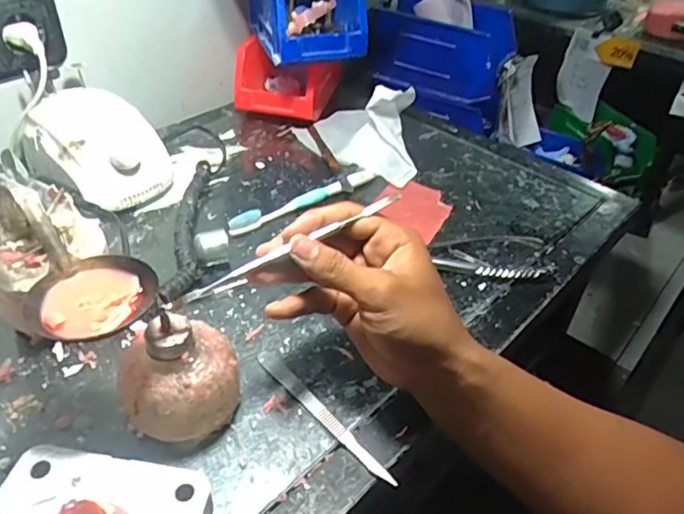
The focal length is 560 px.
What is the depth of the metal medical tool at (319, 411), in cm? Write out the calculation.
Opposite edges: (262, 351), (397, 487)
Physical span across the line of sight ≈ 13.4 cm
Span in pixels = √((397 - 262)² + (487 - 351)²) = 192 px
Depth = focal length · physical span / span in pixels = 560 · 13.4 / 192 = 39.1 cm
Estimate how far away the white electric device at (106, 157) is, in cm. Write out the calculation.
Opposite edges: (23, 157), (171, 157)
Physical span across the line of sight ≈ 15.1 cm
Span in pixels = 171 - 23 = 148 px
Depth = focal length · physical span / span in pixels = 560 · 15.1 / 148 = 57.1 cm
